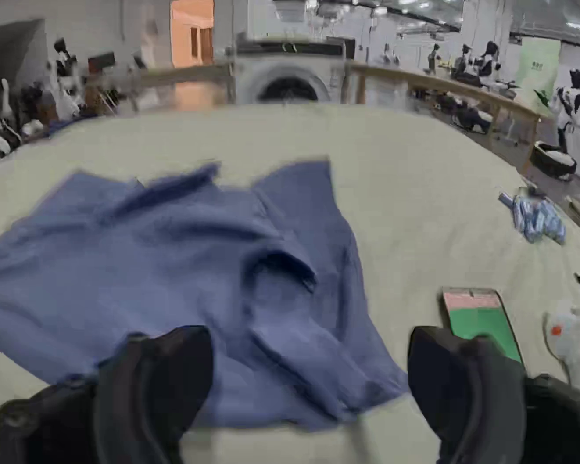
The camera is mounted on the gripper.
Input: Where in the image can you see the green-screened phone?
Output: 480,321
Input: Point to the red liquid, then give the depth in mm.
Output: No red liquid in view, so I can't say.
